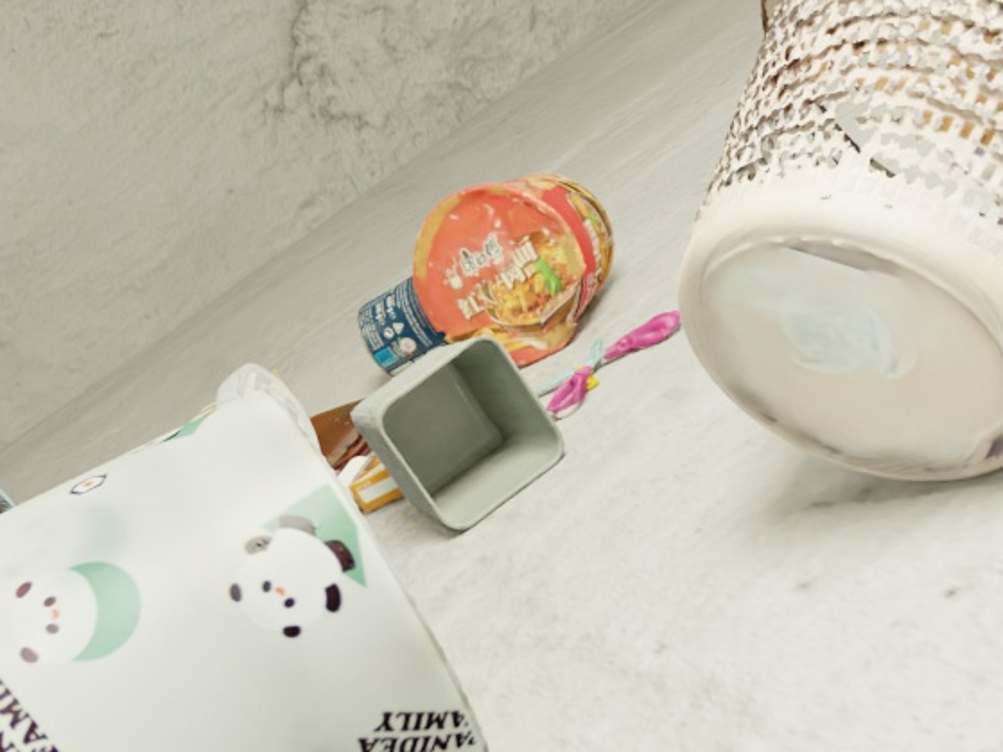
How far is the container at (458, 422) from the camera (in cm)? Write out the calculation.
Endpoints: (411, 364), (510, 499)
True span: about 10.4 cm
Span in the image = sqrt((510 - 411)^2 + (499 - 364)^2) = 167 px
Focal length: about 1650 px
Distance from the camera = focal length * true span / span in the image = 1650 * 10.4 / 167 = 102.8 cm
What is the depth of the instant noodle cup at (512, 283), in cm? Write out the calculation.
Endpoints: (411, 265), (612, 265)
True span: about 15.2 cm
Span in the image = 612 - 411 = 201 px
Distance from the camera = focal length * true span / span in the image = 1650 * 15.2 / 201 = 124.8 cm
